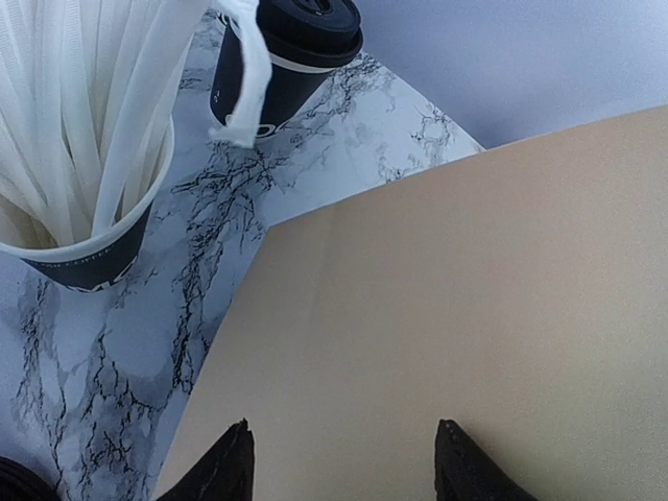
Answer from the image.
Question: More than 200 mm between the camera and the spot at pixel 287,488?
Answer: no

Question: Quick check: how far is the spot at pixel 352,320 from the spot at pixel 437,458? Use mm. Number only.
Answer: 64

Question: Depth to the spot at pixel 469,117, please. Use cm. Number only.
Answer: 49.9

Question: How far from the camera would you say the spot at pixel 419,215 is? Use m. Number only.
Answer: 0.143

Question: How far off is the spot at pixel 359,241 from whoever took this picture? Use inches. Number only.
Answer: 6.4

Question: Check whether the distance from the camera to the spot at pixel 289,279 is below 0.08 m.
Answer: no

